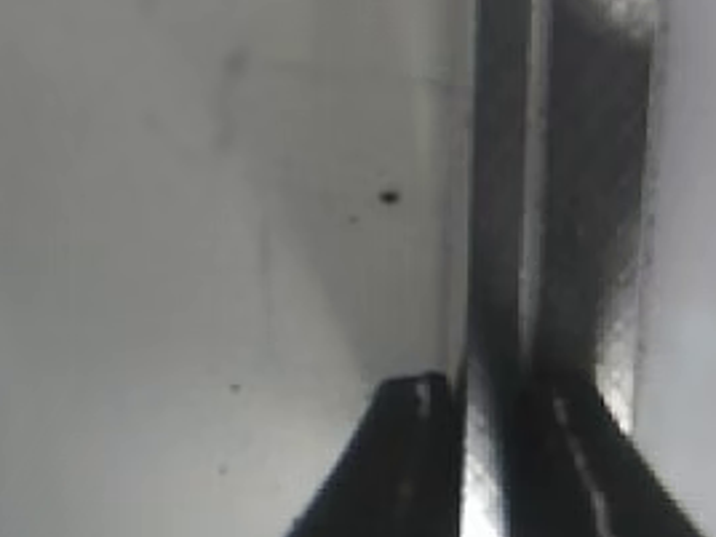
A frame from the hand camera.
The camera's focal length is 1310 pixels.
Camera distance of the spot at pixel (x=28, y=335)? 12.2 cm
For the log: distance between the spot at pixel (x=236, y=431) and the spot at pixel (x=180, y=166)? 2.6 cm
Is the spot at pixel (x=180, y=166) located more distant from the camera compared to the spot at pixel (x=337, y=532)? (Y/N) Y
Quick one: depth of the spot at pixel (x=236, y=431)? 12.5 cm
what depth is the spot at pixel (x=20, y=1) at 10.8 cm
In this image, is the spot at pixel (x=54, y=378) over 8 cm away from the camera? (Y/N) Y
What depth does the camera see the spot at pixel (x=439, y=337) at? 12.1 cm
